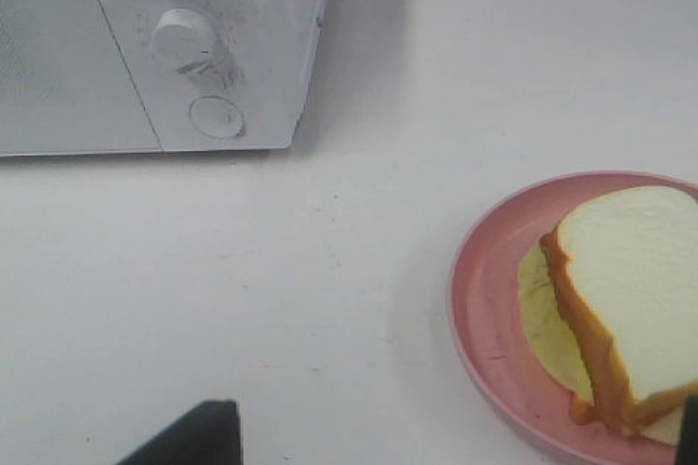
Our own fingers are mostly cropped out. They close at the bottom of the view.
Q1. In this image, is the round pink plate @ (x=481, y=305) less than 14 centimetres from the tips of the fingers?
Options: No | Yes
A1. No

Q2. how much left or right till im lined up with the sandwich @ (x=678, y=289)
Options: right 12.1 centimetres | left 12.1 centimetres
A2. right 12.1 centimetres

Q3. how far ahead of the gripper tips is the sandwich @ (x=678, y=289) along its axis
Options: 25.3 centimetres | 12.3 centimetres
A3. 25.3 centimetres

